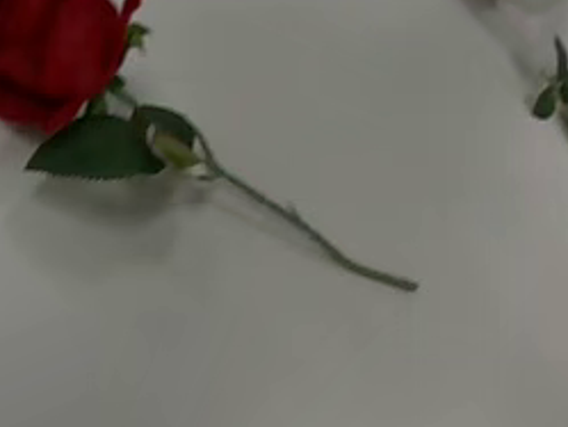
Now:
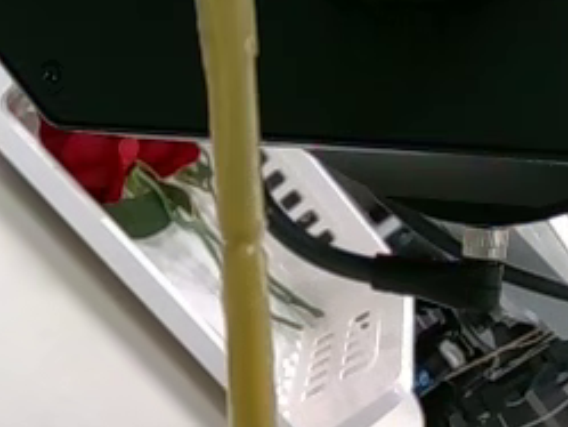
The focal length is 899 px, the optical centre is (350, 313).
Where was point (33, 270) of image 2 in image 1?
out of view
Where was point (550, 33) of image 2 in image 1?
out of view
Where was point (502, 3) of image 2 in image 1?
out of view
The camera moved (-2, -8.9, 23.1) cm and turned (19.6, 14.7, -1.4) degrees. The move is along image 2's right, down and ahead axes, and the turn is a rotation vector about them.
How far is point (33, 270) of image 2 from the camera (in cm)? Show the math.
Same point in image 1: out of view, so can't triangulate
Depth ≈ 57.9 cm
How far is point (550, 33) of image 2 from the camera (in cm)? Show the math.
Same point in image 1: out of view, so can't triangulate
Depth ≈ 9.8 cm
